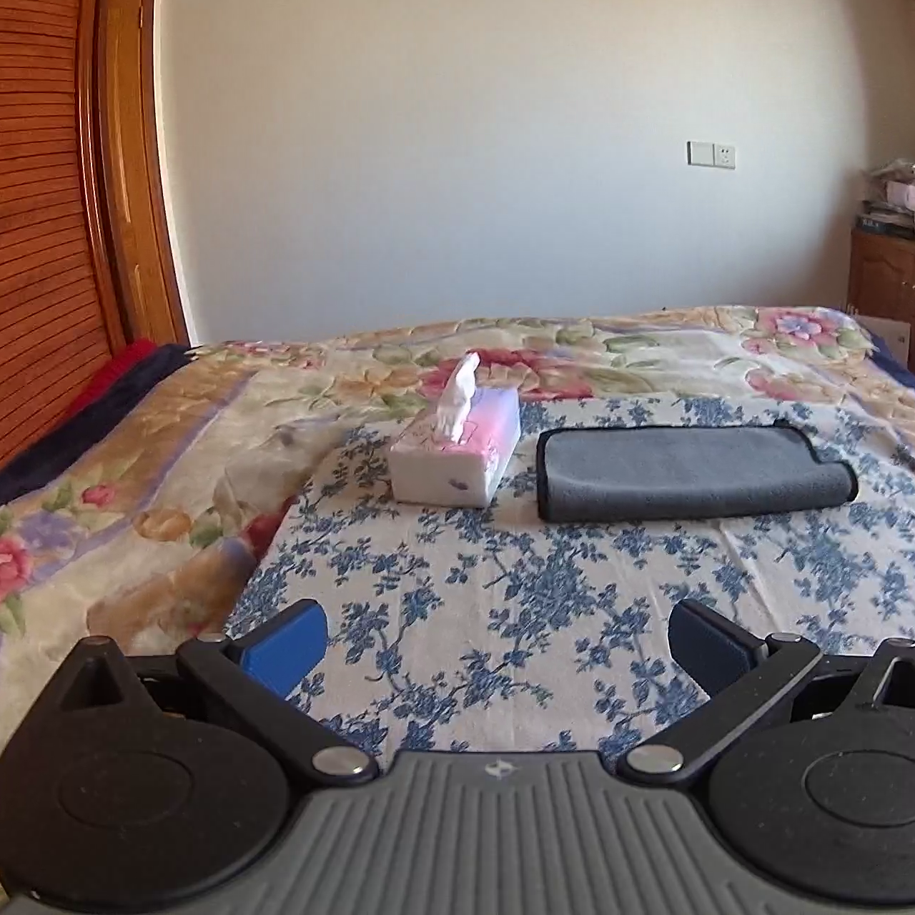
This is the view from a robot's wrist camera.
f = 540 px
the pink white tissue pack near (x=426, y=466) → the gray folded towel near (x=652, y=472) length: 203 mm
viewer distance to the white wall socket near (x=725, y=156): 1410 mm
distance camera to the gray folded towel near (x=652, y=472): 476 mm
